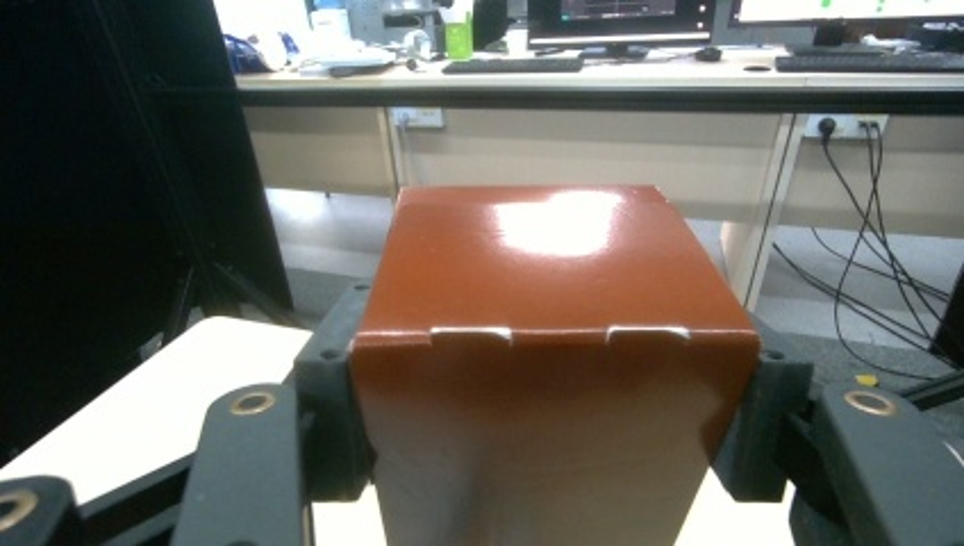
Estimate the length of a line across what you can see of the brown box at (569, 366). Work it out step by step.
Real size: about 5.7 cm
Endpoints: (353, 366), (753, 366)
Apparent size = 753 - 353 = 400 px
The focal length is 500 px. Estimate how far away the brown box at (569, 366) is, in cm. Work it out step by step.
Depth = focal length * real size / apparent size = 500 * 5.7 / 400 = 7.1 cm
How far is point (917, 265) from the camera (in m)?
1.782
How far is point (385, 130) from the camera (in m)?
1.626
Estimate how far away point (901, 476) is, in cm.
5.2
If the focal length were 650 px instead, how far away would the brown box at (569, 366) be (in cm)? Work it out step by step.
Depth = focal length * real size / apparent size = 650 * 5.7 / 400 = 9.3 cm
